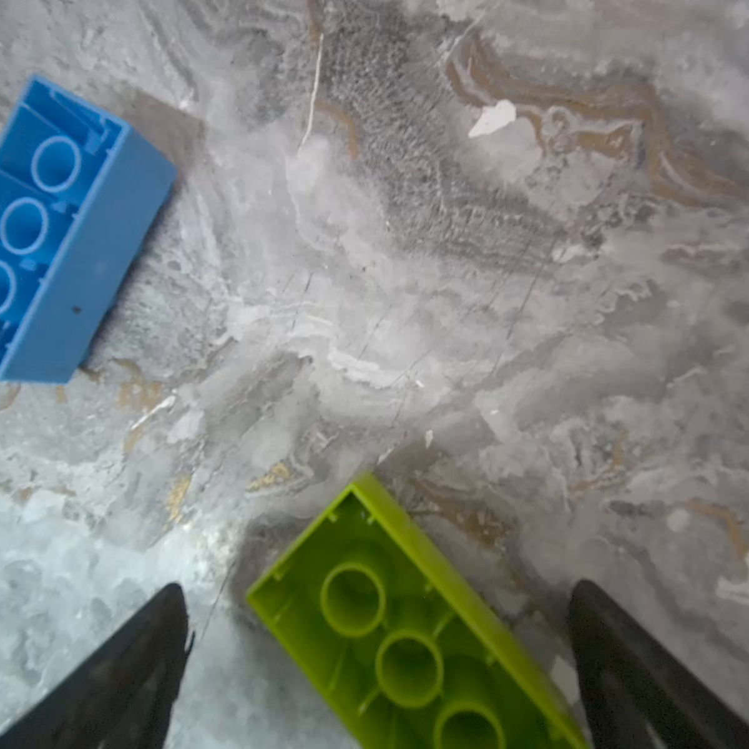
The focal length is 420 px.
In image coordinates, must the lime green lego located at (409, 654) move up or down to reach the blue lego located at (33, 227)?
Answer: up
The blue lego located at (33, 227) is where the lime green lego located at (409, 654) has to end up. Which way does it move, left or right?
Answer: left
